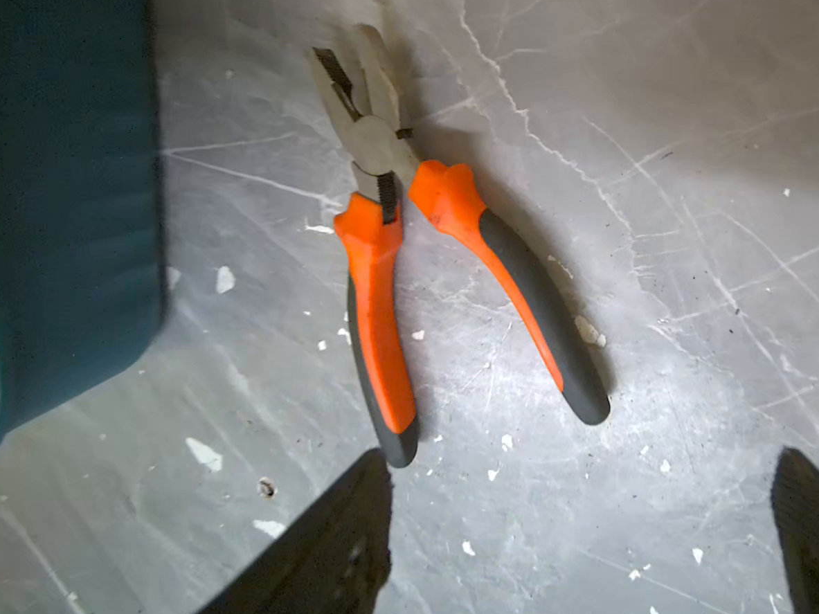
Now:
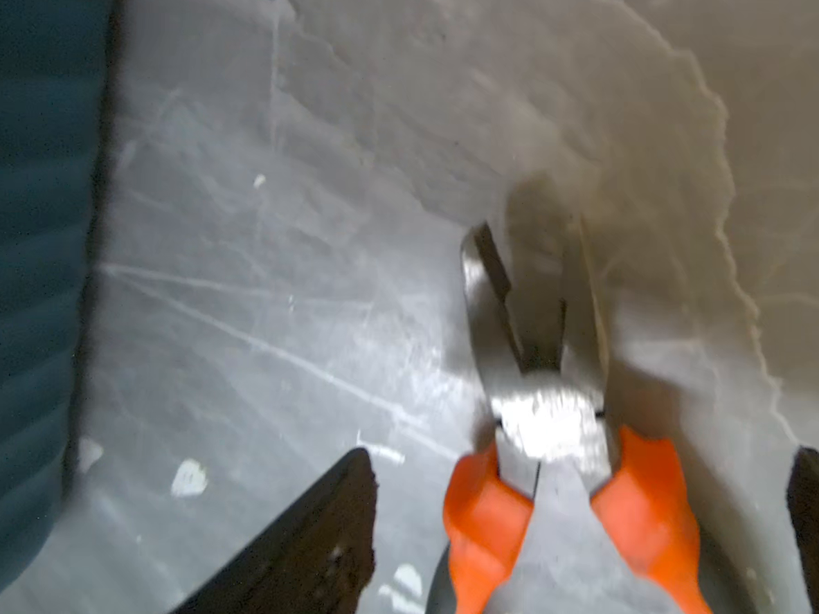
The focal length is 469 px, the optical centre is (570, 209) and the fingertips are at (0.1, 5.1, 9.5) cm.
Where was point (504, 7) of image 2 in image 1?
out of view
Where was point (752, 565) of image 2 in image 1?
[550, 252]
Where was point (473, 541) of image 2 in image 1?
[349, 233]
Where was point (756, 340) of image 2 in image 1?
[503, 88]
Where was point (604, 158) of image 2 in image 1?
[391, 0]
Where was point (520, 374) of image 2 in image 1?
[353, 122]
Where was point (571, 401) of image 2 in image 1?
[381, 129]
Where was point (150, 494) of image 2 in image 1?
[207, 296]
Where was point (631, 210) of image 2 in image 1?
[413, 27]
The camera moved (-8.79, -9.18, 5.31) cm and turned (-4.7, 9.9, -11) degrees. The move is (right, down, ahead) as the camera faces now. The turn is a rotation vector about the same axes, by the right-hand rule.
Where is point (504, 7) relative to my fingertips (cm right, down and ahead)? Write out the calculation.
In image 1: out of view, so can't triangulate
Depth by eye ≈ 10.0 cm
Right of the camera ≈ -1.4 cm
Down from the camera ≈ -4.0 cm
Offset = (right, down, depth) - fingertips = (-1.4, -4.0, 10.0) - (0.1, 5.1, 9.5) = (-1.5, -9.1, 0.5) cm
Between the fingers? no
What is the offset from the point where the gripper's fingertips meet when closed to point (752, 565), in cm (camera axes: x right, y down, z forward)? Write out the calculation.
In image 1: (550, 252)
Lens distortion: small
Without the rotation = (550, 252) rotated by (4.7, -9.9, 11) degrees = (464, 202)
Parallax in y = 202 - 565 = -363 px
Pixels from centre = 202 - 209 = -7 px
Depth = (focal length · move down - pixels from centre · move ahead) / parallax = (469 · (-9.18) - (-7) · 5.31) / (-363) = (-4305.42 - (-37.17)) / (-363) = -4268.25 / (-363) = 11.8 cm
Right of the camera ≈ 4.6 cm
Down from the camera ≈ 8.4 cm
Offset = (right, down, depth) - fingertips = (4.6, 8.4, 11.8) - (0.1, 5.1, 9.5) = (4.5, 3.3, 2.3) cm
Between the fingers? no
